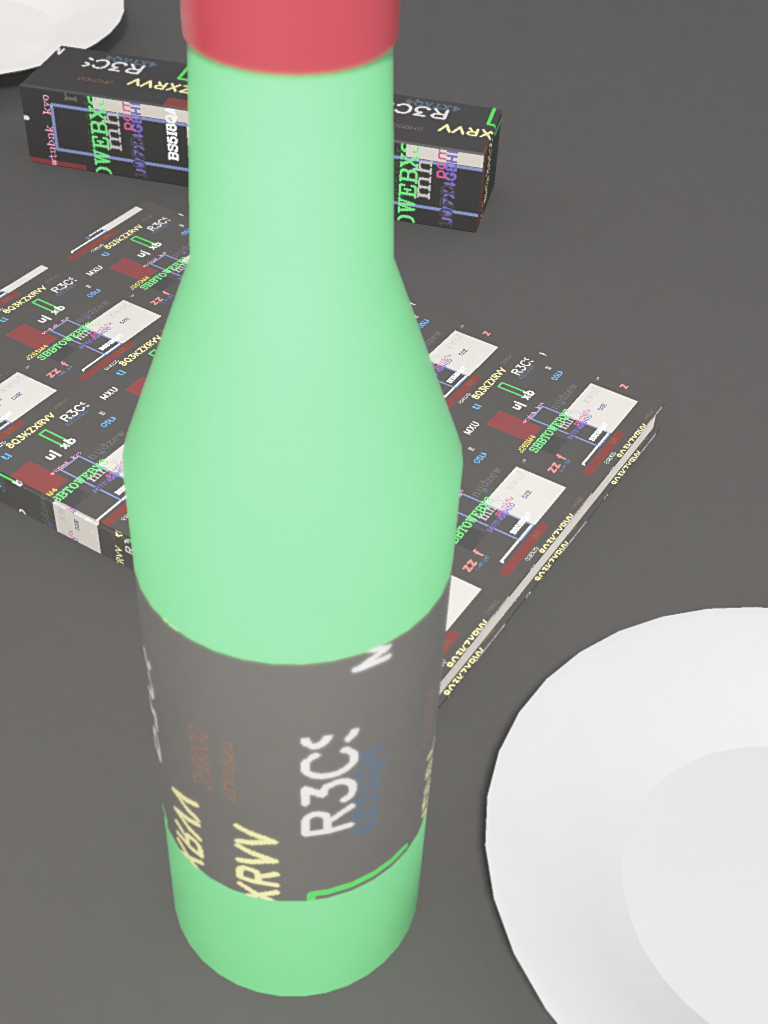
Operator: Measure the straight-line distance from point (307, 354) to the bottle at (292, 508).
Robot: 25 mm
Operator: Checking: how far is the bottle at (292, 508) from my camera right now?
Robot: 211 mm
Operator: Need to know the nearer one: point (557, 405) or point (307, 354).
Robot: Point (307, 354)
Operator: Can you tell how far point (615, 807) is from the camera?
Robot: 343 mm
